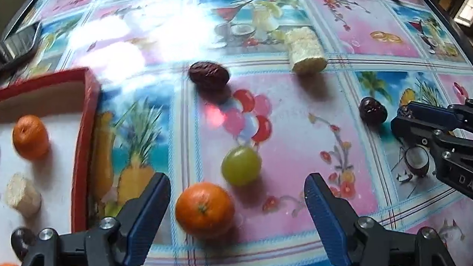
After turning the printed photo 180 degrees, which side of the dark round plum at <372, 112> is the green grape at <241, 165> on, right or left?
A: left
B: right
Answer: B
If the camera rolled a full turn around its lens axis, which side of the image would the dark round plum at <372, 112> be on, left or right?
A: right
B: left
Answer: A
